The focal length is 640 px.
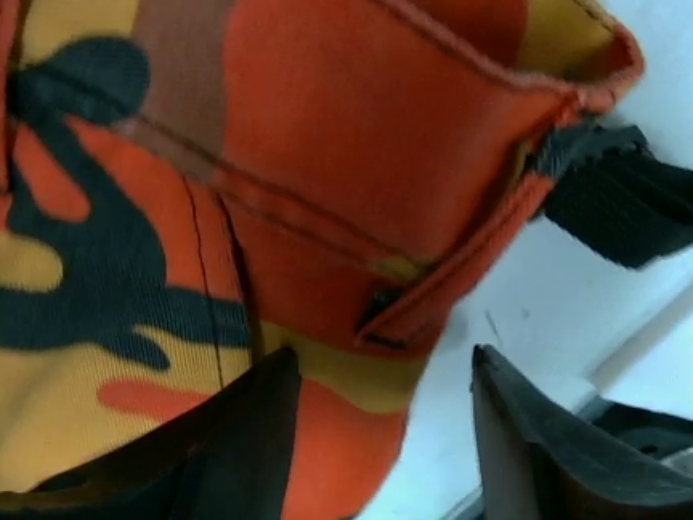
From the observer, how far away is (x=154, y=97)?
97mm

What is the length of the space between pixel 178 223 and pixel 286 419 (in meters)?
0.046

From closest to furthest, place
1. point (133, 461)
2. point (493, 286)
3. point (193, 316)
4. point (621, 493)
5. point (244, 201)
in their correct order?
1. point (621, 493)
2. point (133, 461)
3. point (244, 201)
4. point (193, 316)
5. point (493, 286)

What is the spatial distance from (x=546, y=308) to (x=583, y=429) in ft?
0.233

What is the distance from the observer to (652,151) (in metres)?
0.126

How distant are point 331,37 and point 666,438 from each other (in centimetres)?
18.0

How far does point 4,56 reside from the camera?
0.092 meters

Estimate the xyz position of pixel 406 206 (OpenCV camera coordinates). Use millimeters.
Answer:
(10, -9, 104)

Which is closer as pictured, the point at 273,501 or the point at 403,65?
the point at 403,65

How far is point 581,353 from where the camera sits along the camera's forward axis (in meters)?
0.171

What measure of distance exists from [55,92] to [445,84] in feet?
0.187

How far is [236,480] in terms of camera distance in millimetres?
96

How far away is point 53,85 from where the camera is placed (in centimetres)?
9.7

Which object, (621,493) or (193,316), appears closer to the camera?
(621,493)

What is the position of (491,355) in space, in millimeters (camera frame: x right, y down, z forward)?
(31, 20, 133)

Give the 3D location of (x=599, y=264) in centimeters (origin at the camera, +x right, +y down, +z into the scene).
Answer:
(6.1, 0.1, 14.8)

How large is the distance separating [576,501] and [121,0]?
8.4cm

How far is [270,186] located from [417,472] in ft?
0.463

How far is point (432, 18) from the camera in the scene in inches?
3.62

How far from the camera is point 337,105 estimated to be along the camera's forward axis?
9.6 centimetres

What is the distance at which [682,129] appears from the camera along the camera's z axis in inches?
4.83

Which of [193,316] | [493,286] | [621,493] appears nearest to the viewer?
[621,493]

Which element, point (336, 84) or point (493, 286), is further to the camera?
point (493, 286)
